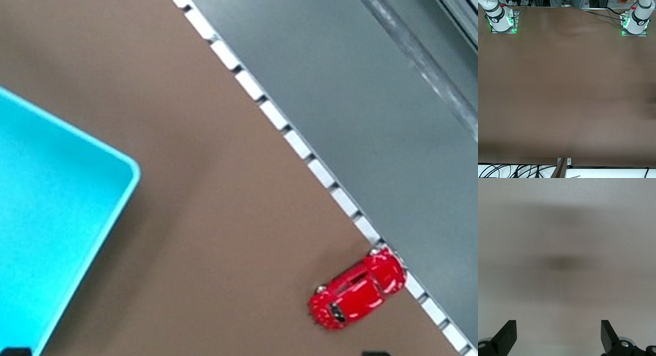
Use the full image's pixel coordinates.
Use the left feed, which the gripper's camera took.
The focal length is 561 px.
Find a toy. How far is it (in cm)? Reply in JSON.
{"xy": [358, 291], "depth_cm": 55.9}
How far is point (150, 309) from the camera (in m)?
0.564
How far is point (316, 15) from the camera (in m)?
1.342
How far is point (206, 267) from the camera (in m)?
0.571
